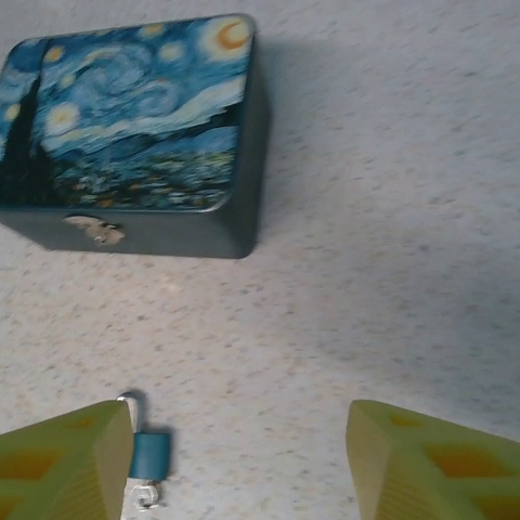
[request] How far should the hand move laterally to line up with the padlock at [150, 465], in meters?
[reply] 0.048 meters to the left, more or less.
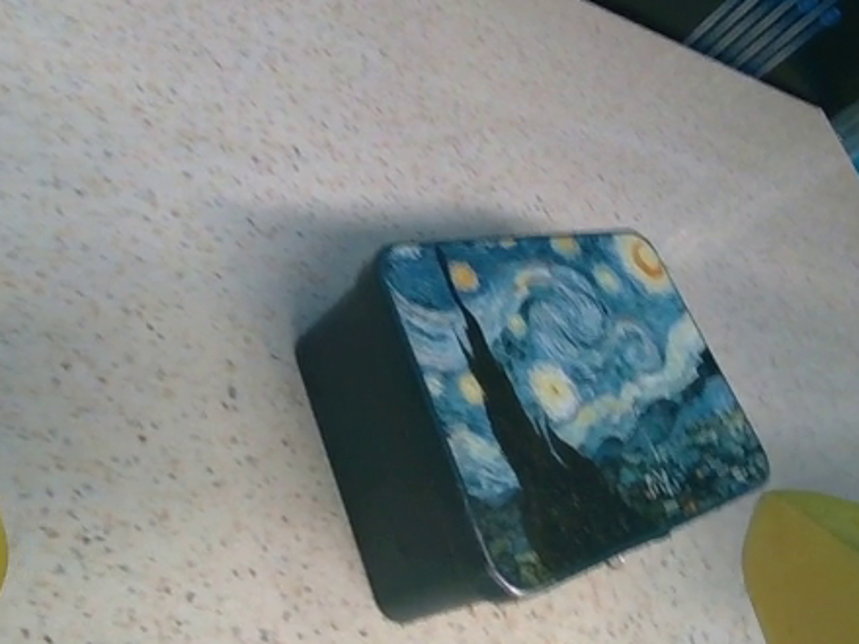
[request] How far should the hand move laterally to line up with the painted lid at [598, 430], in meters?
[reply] 0.086 meters to the right, more or less.
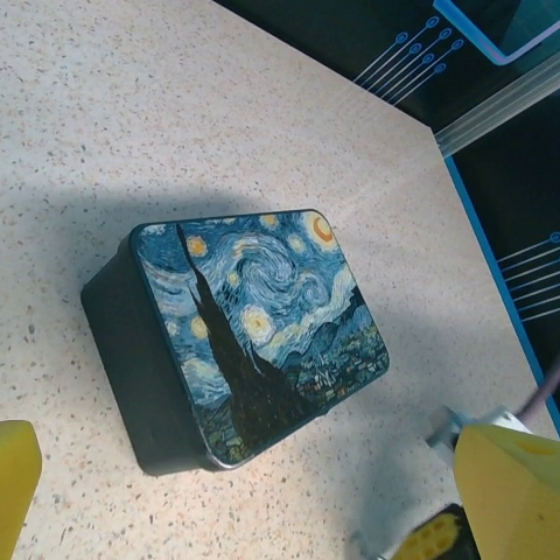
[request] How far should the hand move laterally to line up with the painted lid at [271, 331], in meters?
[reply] 0.014 meters to the right, more or less.
